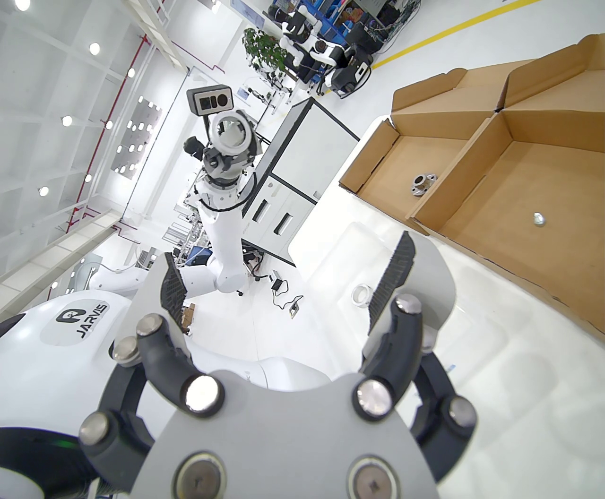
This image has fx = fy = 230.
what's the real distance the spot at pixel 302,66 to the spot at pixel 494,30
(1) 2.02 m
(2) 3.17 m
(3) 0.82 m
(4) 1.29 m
(1)
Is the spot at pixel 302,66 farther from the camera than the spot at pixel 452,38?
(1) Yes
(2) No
(1)
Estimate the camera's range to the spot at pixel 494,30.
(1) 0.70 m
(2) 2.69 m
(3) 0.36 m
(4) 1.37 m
(4)
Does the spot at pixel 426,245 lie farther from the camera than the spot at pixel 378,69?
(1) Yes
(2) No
(2)
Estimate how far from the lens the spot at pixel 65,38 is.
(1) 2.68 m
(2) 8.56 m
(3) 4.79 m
(1)
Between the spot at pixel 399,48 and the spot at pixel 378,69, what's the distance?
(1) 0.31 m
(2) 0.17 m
(1)
